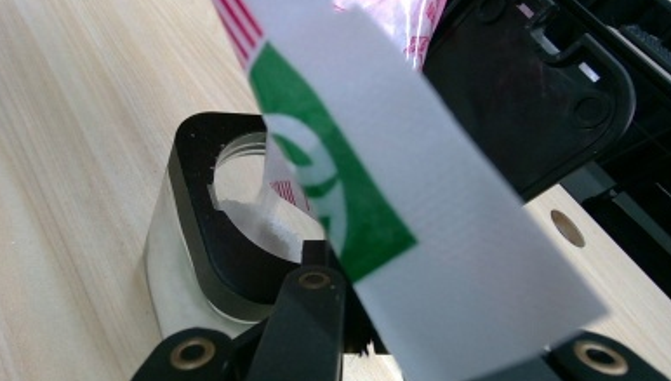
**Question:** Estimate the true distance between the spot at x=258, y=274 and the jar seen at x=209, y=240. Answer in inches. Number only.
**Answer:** 0.6

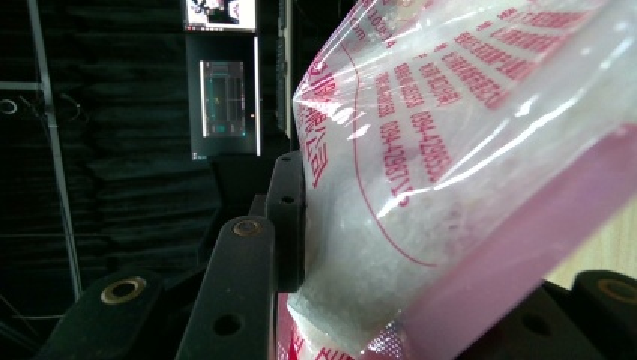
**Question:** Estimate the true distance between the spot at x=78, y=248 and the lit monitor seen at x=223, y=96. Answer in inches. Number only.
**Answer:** 54.9

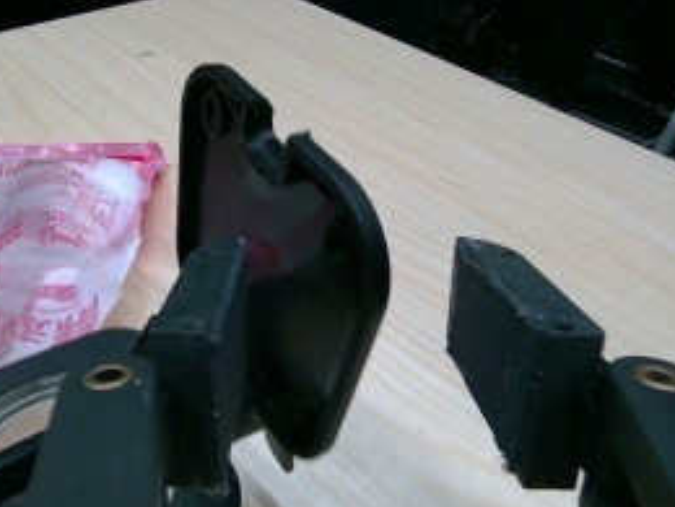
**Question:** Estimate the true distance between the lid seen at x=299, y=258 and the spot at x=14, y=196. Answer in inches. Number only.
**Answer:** 8.4

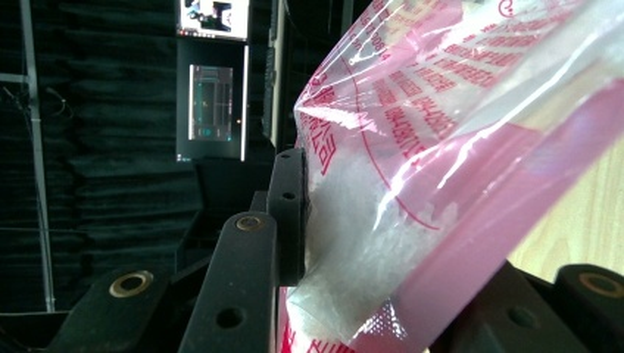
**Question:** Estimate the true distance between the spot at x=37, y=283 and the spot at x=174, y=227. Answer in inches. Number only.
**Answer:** 37.0

